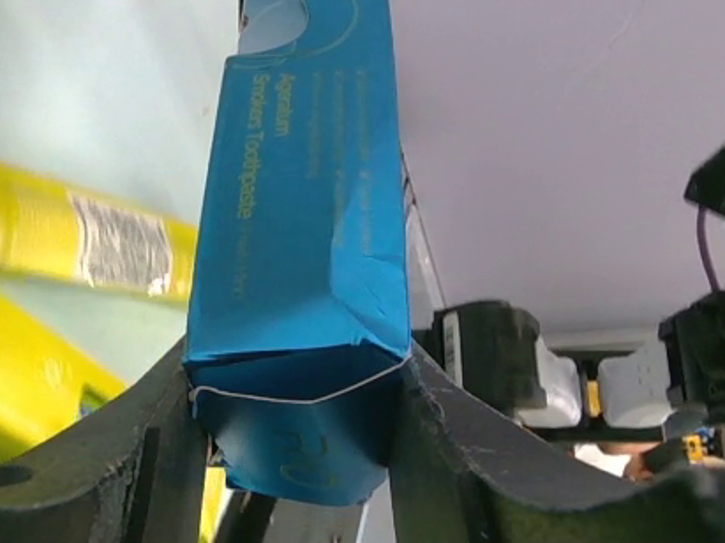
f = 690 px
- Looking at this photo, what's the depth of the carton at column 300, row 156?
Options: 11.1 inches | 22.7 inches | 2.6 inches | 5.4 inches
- 5.4 inches
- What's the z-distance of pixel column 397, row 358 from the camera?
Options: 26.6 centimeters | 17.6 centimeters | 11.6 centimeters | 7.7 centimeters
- 11.6 centimeters
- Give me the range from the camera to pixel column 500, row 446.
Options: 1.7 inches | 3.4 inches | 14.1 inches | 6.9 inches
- 3.4 inches
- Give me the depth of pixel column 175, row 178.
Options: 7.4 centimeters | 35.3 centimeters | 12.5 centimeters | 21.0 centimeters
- 35.3 centimeters
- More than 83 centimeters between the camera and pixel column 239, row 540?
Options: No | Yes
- No
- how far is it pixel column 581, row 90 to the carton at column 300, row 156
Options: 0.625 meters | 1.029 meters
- 0.625 meters
